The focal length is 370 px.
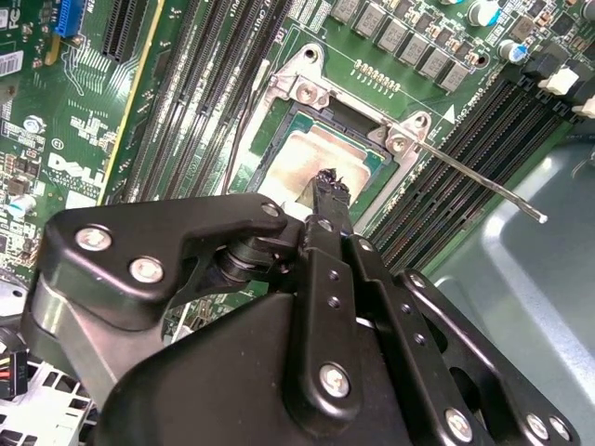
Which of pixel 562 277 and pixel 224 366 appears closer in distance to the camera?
pixel 224 366

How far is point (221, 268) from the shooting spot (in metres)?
0.110

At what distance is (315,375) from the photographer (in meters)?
0.061

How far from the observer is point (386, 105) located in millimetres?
158

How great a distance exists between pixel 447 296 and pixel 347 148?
99 millimetres

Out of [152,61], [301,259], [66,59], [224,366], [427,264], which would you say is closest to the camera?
[224,366]

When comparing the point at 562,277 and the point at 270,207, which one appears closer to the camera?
the point at 270,207

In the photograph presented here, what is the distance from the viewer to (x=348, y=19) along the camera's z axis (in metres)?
0.134

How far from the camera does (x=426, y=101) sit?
6.19 inches

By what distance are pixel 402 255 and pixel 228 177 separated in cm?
10.2

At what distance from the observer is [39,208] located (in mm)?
185

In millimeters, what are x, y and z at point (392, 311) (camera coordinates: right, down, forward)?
(24, 23, 92)

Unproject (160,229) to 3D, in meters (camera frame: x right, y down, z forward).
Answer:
(-0.030, 0.002, 0.081)

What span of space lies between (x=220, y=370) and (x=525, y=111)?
0.539 feet

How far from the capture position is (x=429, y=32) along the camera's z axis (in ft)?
0.465

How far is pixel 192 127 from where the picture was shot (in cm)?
16.1

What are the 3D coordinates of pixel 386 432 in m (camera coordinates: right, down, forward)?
(0.016, 0.039, 0.067)

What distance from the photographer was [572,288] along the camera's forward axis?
0.142 m

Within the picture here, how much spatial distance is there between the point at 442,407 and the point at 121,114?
160 mm

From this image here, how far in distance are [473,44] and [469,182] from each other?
0.061m

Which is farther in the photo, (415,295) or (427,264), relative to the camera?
(427,264)

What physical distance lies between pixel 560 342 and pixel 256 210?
12.4cm

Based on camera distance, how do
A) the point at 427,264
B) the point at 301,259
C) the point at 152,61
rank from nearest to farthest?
the point at 301,259 → the point at 152,61 → the point at 427,264
